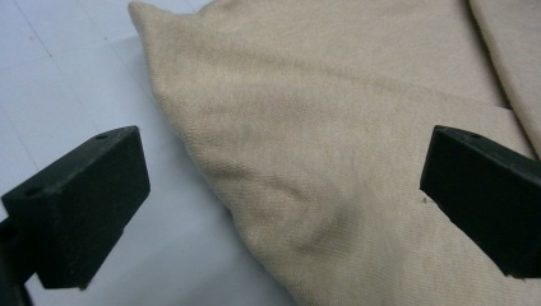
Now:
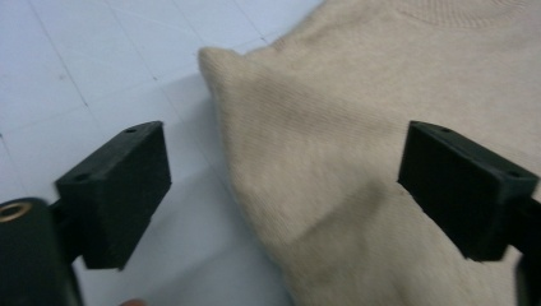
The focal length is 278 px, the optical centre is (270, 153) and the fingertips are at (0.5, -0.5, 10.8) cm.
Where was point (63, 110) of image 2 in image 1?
[32, 59]
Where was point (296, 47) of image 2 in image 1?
[215, 12]
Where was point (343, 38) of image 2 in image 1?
[256, 6]
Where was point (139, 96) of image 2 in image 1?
[93, 51]
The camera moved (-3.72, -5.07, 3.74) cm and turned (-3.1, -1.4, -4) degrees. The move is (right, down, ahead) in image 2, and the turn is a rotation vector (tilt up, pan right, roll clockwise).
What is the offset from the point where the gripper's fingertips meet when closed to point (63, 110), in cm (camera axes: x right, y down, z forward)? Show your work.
In image 1: (32, 59)
Lens distortion: small
With the camera's turn undone = (32, 59) rotated by (3.1, 1.4, 4) degrees = (46, 28)
Parallax in y = 28 - 110 = -82 px
Pixels from centre = 28 - 153 = -125 px
Depth = (focal length * move down - pixels from centre * move ahead) / parallax = (278 * (-5.07) - (-125) * 3.74) / (-82) = (-1409.46 - (-467.5)) / (-82) = -941.96 / (-82) = 11.5 cm
Right of the camera = (x - centre x) * depth / focal length = (63 - 270) * 11.5 / 278 = -8.6 cm
Down from the camera = (y - centre y) * depth / focal length = (110 - 153) * 11.5 / 278 = -1.8 cm
From the fingertips = (right, down, depth) - fingertips = (-8.6, -1.8, 11.5) - (0.5, -0.5, 10.8) = (-9.1, -1.3, 0.7) cm
Between the fingers? no
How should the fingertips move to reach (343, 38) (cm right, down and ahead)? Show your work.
In image 1: (256, 6)
Lens distortion: small
With the camera's turn undone = (256, 6) rotated by (3.1, 1.4, 4) degrees = (274, -14)
Parallax in x = 274 - 343 = -69 px
Pixels from centre = 274 - 270 = 4 px
Depth = (focal length * move right - pixels from centre * move ahead) / parallax = (278 * (-3.72) - 4 * 3.74) / (-69) = (-1034.16 - 14.96) / (-69) = -1049.12 / (-69) = 15.2 cm
Right of the camera = (x - centre x) * depth / focal length = (343 - 270) * 15.2 / 278 = 4.0 cm
Down from the camera = (y - centre y) * depth / focal length = (38 - 153) * 15.2 / 278 = -6.3 cm
From the fingertips = (right, down, depth) - fingertips = (4.0, -6.3, 15.2) - (0.5, -0.5, 10.8) = (3.5, -5.8, 4.4) cm
Between the fingers? no
